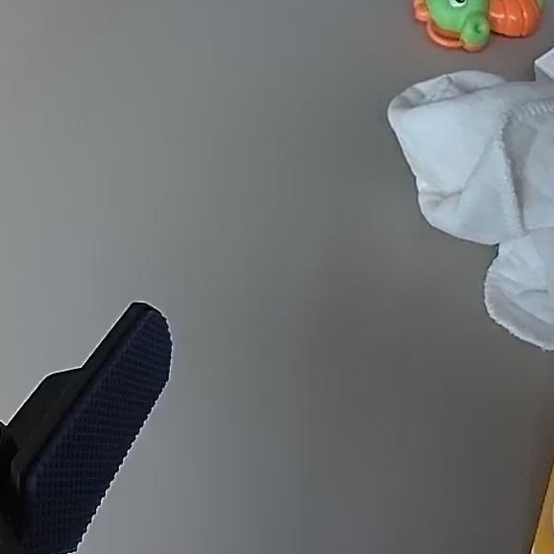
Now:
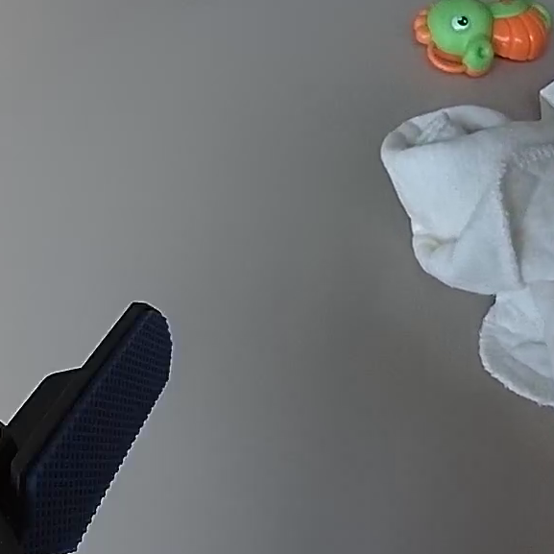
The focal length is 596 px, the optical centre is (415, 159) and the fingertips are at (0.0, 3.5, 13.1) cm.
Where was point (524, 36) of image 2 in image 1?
[518, 13]
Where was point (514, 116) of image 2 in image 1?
[511, 79]
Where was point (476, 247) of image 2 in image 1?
[480, 196]
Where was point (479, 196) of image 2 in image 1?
[482, 148]
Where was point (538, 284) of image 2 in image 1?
[539, 231]
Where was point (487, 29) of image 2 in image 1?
[483, 6]
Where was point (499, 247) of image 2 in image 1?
[502, 194]
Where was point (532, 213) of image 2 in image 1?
[531, 162]
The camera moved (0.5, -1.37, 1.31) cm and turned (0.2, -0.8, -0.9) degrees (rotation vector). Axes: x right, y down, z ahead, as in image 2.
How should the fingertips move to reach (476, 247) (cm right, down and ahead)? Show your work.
Match in image 1: (480, 196)
Lens distortion: small
Corrected for the turn = (480, 196) rotated by (-0.2, 0.8, 0.9) degrees = (488, 199)
Parallax in y = 199 - 247 = -48 px
Pixels from centre = 199 - 159 = 40 px
Depth = (focal length * move down - pixels from centre * move ahead) / parallax = (596 * (-1.37) - 40 * 1.31) / (-48) = (-816.52 - 52.4) / (-48) = -868.92 / (-48) = 18.1 cm
Right of the camera = (x - centre x) * depth / focal length = (476 - 415) * 18.1 / 596 = 1.9 cm
Down from the camera = (y - centre y) * depth / focal length = (247 - 159) * 18.1 / 596 = 2.7 cm
Offset = (right, down, depth) - fingertips = (1.9, 2.7, 18.1) - (0.0, 3.5, 13.1) = (1.9, -0.8, 5.0) cm
Between the fingers? no
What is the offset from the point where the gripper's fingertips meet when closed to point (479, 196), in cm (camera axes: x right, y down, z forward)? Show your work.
Match in image 1: (482, 148)
Lens distortion: small
Corrected for the turn = (482, 148) rotated by (-0.2, 0.8, 0.9) degrees = (491, 151)
Parallax in y = 151 - 196 = -45 px
Pixels from centre = 151 - 159 = -8 px
Depth = (focal length * move down - pixels from centre * move ahead) / parallax = (596 * (-1.37) - (-8) * 1.31) / (-45) = (-816.52 - (-10.48)) / (-45) = -806.04 / (-45) = 17.9 cm
Right of the camera = (x - centre x) * depth / focal length = (479 - 415) * 17.9 / 596 = 1.9 cm
Down from the camera = (y - centre y) * depth / focal length = (196 - 159) * 17.9 / 596 = 1.1 cm
Offset = (right, down, depth) - fingertips = (1.9, 1.1, 17.9) - (0.0, 3.5, 13.1) = (1.9, -2.4, 4.8) cm
Between the fingers? no
